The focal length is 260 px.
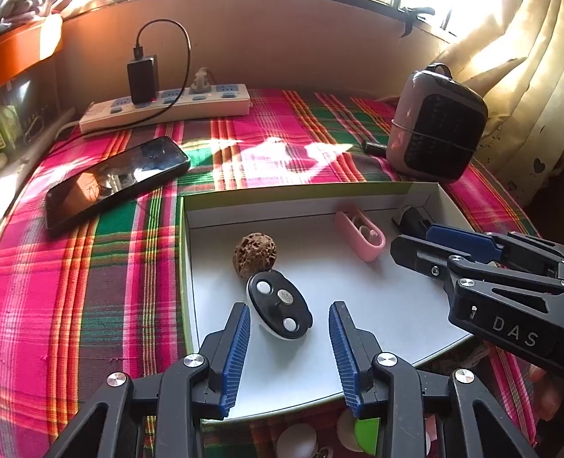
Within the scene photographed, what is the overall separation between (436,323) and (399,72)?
0.518 m

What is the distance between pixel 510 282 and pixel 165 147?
0.306 metres

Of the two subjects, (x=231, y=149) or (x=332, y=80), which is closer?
(x=231, y=149)

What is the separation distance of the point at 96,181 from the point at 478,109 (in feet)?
1.359

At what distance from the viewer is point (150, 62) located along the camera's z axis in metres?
0.269

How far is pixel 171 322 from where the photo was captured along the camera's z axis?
15.1cm

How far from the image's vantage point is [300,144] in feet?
1.020

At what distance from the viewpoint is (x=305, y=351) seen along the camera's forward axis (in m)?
0.150

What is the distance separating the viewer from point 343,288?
183 millimetres

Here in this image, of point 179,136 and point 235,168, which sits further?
point 179,136

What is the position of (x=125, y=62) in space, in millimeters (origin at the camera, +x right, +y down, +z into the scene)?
(-290, -314, 357)

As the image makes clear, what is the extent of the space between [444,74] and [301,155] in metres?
0.221

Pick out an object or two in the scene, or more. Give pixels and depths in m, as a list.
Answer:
- black disc [280, 311]: 0.146 m
- walnut [255, 254]: 0.160 m
- plaid bench [74, 293]: 0.150 m
- tray [185, 259]: 0.153 m

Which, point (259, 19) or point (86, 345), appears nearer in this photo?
point (86, 345)

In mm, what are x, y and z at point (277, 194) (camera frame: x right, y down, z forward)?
(-4, -26, 199)

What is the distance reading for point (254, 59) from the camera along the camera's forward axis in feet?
1.367

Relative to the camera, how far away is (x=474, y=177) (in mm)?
349

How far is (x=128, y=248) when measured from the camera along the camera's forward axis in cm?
18.3
